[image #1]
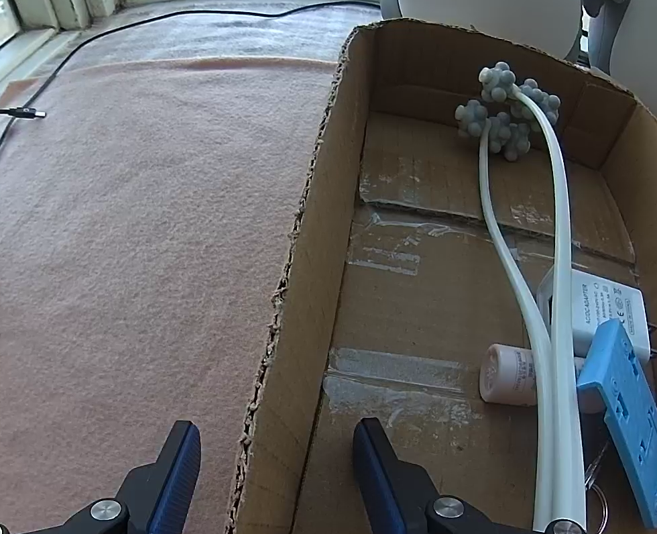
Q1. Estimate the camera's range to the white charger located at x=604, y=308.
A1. 13.6 cm

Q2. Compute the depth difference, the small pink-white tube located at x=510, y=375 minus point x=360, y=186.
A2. -6.5 cm

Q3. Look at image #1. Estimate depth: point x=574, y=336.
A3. 13.0 cm

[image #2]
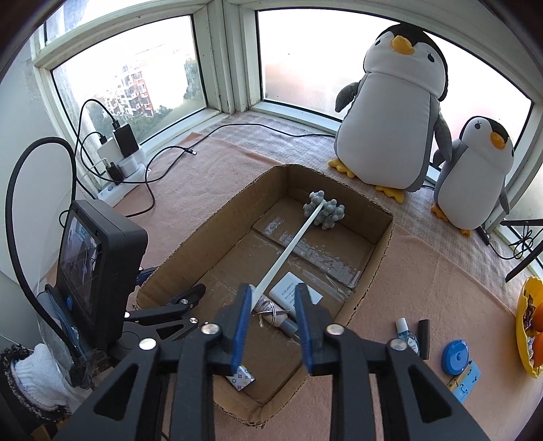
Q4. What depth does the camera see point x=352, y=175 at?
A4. 34.4 cm

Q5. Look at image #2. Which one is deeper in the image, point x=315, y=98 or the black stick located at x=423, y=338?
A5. point x=315, y=98

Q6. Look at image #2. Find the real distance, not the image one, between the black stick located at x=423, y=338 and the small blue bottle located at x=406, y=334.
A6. 2.9 cm

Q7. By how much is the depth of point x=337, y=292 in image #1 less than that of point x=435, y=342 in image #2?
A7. 2.7 cm

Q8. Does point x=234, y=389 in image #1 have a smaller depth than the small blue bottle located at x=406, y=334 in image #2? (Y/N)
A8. Y

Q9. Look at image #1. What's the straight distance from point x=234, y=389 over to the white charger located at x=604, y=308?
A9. 14.5 cm

